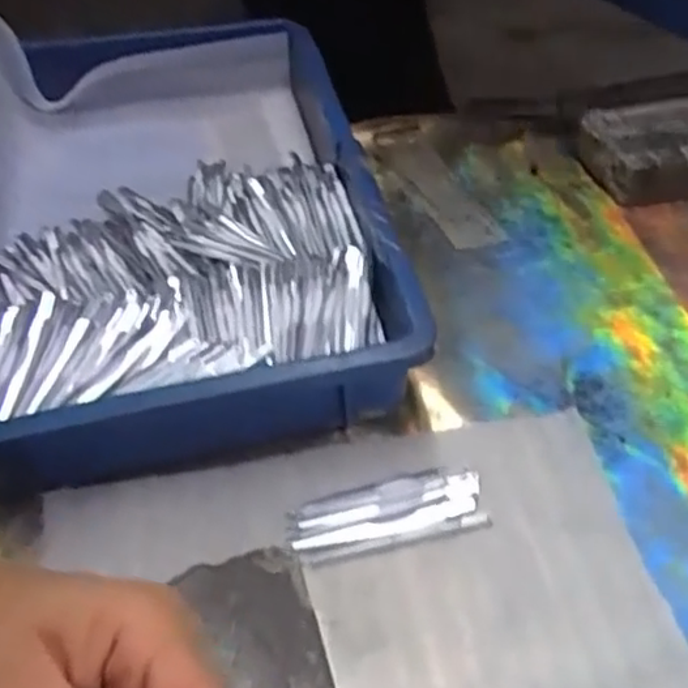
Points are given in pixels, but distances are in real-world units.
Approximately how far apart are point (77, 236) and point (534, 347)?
33.3 centimetres

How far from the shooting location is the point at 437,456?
1.521 feet

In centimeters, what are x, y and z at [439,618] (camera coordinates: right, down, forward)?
(4.9, 13.9, 40.3)

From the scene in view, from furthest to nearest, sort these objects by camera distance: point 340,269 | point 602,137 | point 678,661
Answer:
point 602,137 > point 340,269 > point 678,661

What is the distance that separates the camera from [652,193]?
64.0 centimetres

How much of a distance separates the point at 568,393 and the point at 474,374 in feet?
0.202

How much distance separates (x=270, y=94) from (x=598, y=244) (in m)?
0.339

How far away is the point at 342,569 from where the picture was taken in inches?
16.60

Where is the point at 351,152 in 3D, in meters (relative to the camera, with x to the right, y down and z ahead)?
(0.006, -0.142, 0.566)

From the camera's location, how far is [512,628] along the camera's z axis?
39.9cm

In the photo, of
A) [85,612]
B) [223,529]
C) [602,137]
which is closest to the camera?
[85,612]

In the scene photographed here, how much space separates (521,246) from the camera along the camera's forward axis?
0.612 metres

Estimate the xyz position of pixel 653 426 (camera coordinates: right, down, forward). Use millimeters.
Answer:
(193, 51, 484)

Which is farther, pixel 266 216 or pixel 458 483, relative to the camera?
pixel 266 216

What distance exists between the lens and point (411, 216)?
639 mm

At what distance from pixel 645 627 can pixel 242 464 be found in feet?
0.769

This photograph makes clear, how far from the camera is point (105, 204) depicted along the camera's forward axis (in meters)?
0.625

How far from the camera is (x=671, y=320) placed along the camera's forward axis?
0.541 m

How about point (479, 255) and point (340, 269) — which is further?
point (479, 255)

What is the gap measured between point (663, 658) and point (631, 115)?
1.495ft

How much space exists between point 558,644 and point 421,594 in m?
0.071

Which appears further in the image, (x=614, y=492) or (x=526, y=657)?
(x=614, y=492)

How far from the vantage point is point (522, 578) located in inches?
16.34
